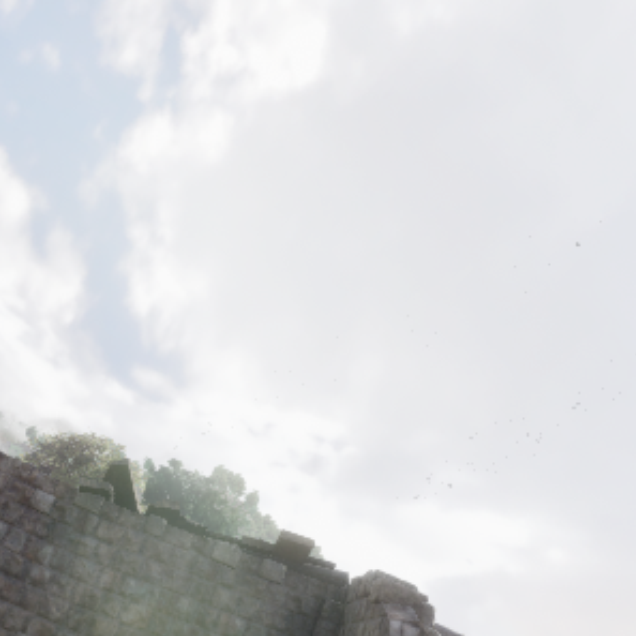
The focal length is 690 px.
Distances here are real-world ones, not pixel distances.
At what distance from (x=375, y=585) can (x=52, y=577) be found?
6.20 m

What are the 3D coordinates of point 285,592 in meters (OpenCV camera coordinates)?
(-0.76, 5.46, 13.54)

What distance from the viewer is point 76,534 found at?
13.0 m

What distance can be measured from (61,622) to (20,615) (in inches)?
30.2

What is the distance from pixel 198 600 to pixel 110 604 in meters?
1.68

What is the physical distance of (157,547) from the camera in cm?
1326

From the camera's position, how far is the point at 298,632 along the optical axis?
43.4 ft

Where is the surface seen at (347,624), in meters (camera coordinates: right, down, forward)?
(0.41, 5.49, 12.38)

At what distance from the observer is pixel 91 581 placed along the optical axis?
41.5 feet

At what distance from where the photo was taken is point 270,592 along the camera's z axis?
1346cm

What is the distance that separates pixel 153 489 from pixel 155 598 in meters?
26.7

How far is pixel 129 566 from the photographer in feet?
42.5

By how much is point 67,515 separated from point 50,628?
2086 millimetres

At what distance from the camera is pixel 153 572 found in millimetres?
13026

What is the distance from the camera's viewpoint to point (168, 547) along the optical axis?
13.3m

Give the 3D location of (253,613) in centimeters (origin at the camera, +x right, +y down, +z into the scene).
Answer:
(-136, 577, 1317)

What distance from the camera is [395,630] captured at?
32.2 feet
